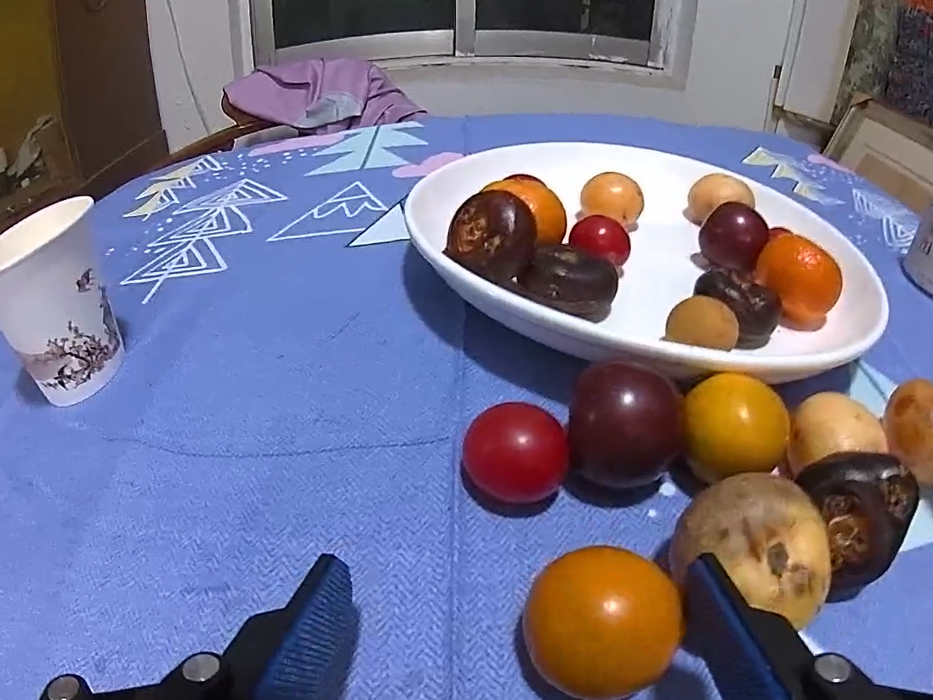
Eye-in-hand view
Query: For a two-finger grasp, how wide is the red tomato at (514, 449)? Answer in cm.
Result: 3.1 centimetres
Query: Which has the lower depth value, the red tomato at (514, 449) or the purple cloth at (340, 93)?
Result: The red tomato
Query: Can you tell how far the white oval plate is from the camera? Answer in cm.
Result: 25.7 centimetres
